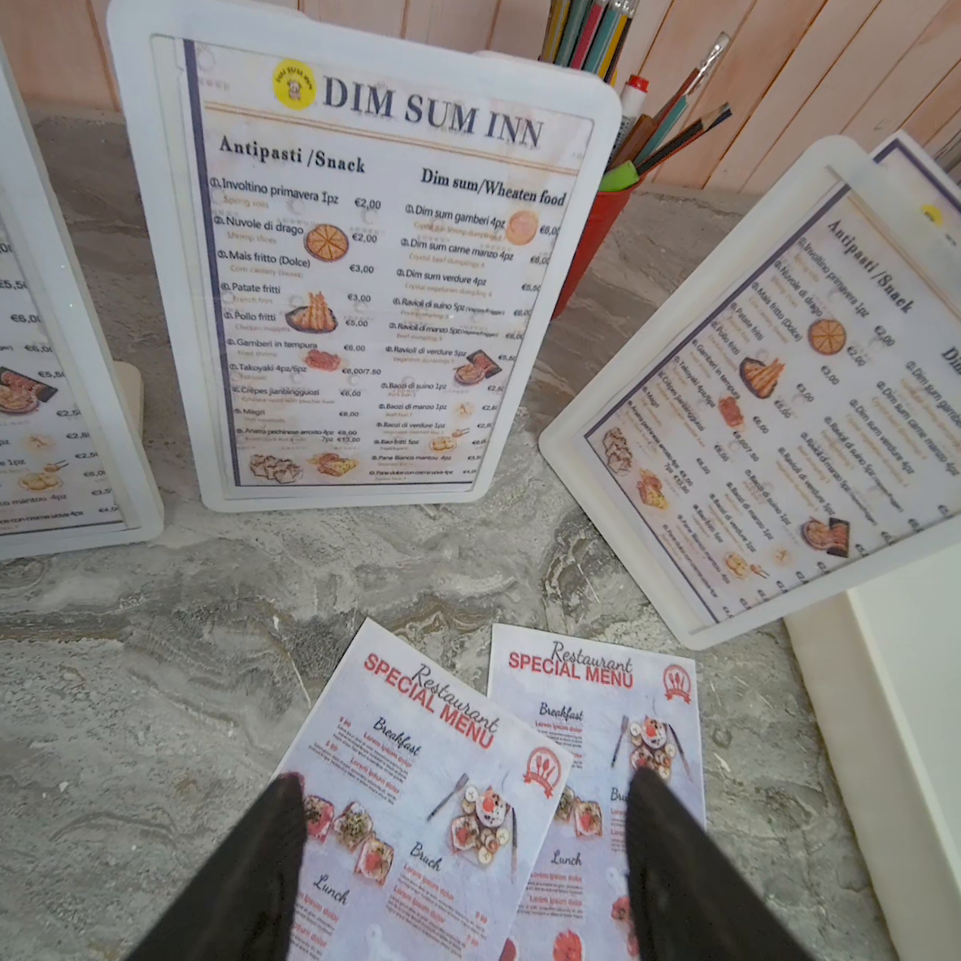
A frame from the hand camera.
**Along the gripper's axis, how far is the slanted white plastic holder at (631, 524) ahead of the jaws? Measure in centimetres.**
23.6 centimetres in the pointing direction.

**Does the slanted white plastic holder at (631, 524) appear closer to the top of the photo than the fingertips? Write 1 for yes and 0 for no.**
1.

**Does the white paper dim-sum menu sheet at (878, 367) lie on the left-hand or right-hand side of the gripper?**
Right, I think.

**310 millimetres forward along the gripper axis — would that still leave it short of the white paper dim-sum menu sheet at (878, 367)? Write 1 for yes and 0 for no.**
0

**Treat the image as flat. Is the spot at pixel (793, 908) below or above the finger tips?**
In the image, the spot at pixel (793, 908) is below the finger tips.

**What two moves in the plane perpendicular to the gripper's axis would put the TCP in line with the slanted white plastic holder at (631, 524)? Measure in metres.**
Shift 0.106 metres right and 0.090 metres down.

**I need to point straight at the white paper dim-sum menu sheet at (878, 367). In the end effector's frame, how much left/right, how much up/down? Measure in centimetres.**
Shift 17.7 centimetres right and 2.5 centimetres up.

